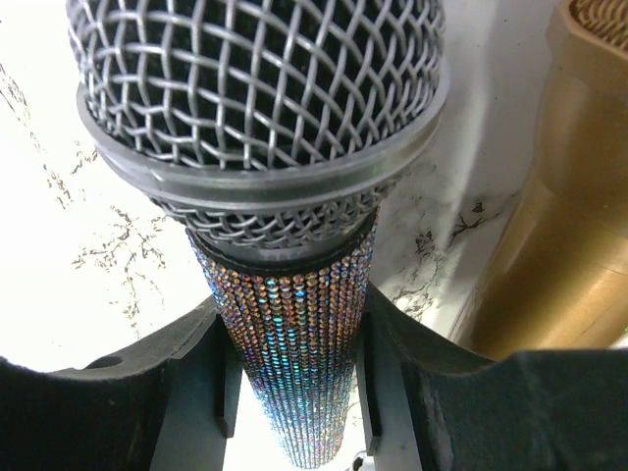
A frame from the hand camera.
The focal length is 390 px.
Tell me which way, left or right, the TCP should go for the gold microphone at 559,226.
right

